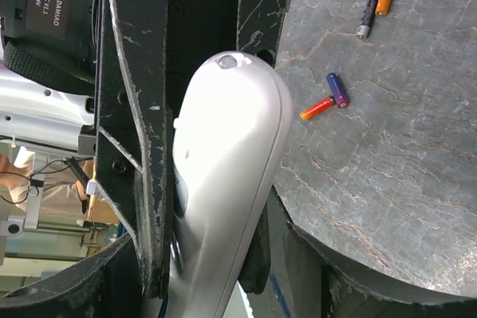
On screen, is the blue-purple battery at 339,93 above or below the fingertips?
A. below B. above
B
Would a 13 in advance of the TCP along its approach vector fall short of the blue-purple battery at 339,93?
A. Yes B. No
B
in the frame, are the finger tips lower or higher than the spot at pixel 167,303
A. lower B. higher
B
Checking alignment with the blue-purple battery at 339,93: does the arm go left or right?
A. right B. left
A
